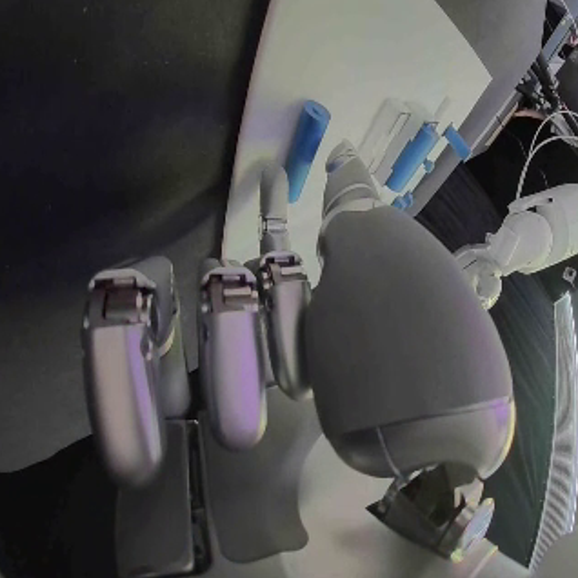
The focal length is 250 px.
[request] What distance separates the spot at pixel x=280, y=131 from the camera?
A. 53.5 centimeters B. 24.4 centimeters C. 11.1 centimeters D. 5.1 centimeters
[reply] C.
[request] The spot at pixel x=188, y=226: more than 9 centimeters from the lens or not?
A. No B. Yes
[reply] B.
[request] Camera distance of the spot at pixel x=528, y=229?
A. 27.4 centimeters B. 16.7 centimeters C. 45.0 centimeters
[reply] A.
[request] How far from the camera would you say the spot at pixel x=277, y=20 is?
A. 9.8 centimeters B. 4.3 centimeters C. 6.5 centimeters
[reply] C.
[request] How far off is the spot at pixel x=329, y=4 from the spot at pixel x=528, y=229?
A. 82.8 centimeters B. 309.3 centimeters C. 42.9 centimeters D. 160.1 centimeters
[reply] C.
[request] the depth at the spot at pixel x=329, y=4?
A. 13.2 centimeters B. 6.7 centimeters
[reply] B.
